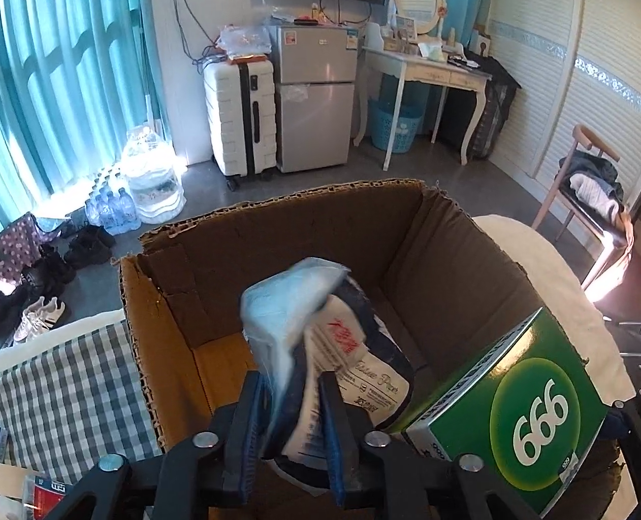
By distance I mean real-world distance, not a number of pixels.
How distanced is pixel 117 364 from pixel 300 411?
0.817ft

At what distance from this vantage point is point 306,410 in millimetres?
87

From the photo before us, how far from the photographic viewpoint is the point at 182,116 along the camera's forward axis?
147.6 centimetres

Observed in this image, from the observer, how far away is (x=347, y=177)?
5.428 ft

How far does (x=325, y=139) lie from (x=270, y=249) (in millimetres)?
1485

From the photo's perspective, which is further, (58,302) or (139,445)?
(58,302)

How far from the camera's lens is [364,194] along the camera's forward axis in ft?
0.696

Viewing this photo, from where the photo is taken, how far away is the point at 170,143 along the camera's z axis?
151.3 cm

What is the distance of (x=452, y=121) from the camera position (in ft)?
6.470

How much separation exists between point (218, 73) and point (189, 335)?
123.7cm

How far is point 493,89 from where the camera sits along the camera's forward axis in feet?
5.251

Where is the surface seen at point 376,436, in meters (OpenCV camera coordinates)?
(0.016, 0.046, 0.073)

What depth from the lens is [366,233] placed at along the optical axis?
0.246 m

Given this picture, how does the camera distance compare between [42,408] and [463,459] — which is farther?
[42,408]

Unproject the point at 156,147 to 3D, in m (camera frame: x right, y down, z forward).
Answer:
(-0.660, -0.493, 1.119)

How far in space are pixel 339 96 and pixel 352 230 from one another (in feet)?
4.655

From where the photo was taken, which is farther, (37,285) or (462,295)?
(37,285)
